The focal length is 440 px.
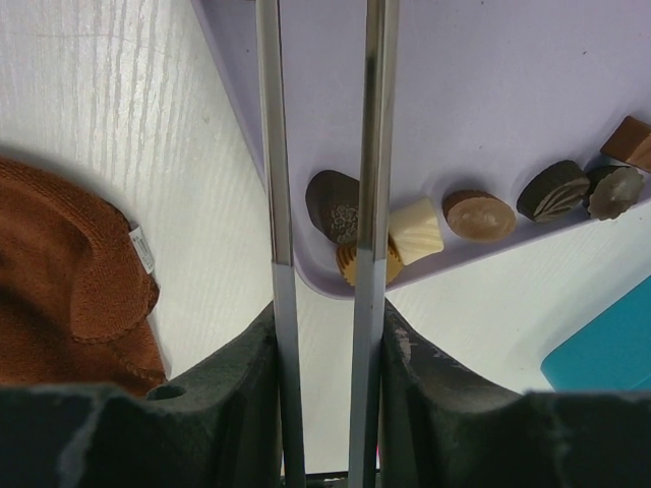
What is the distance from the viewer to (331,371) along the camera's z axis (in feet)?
0.96

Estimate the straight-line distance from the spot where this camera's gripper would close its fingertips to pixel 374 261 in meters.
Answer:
0.05

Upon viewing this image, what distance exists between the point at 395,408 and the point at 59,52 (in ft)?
0.52

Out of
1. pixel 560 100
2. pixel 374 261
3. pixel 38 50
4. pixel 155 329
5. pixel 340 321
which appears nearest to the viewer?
pixel 374 261

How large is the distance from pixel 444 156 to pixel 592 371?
217 mm

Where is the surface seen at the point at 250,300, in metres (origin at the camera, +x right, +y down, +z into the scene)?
(-0.040, 0.031, 0.239)

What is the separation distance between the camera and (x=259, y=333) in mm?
106

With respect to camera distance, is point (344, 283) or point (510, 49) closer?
point (510, 49)

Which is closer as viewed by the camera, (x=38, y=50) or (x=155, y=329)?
(x=38, y=50)

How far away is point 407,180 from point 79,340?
0.17m

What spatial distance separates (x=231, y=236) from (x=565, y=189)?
0.545ft

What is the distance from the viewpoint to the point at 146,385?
0.25 m

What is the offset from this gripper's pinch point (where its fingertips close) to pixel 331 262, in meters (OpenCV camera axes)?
(0.001, -0.009, 0.080)

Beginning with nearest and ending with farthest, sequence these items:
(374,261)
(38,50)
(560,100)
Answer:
(374,261) → (38,50) → (560,100)

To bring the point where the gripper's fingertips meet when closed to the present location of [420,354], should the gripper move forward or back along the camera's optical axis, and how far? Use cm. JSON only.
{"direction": "back", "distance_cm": 5.8}

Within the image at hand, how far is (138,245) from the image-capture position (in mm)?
199

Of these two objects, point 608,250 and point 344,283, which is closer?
point 344,283

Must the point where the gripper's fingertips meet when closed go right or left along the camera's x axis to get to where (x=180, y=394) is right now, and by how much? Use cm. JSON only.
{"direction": "left", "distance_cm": 2.4}

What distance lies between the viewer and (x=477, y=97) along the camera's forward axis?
0.19 meters

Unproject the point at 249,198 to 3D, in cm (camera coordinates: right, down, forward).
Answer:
(-3.4, -2.1, 20.1)

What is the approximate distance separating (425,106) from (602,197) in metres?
0.11

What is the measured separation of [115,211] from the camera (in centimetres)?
18.6

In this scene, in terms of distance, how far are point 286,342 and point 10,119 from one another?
0.448 ft

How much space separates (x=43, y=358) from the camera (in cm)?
20.7

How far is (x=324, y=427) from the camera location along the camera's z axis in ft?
1.10

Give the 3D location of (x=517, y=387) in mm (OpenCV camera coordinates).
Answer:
(161, 121, 363)

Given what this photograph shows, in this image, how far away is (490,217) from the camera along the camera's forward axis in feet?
0.69
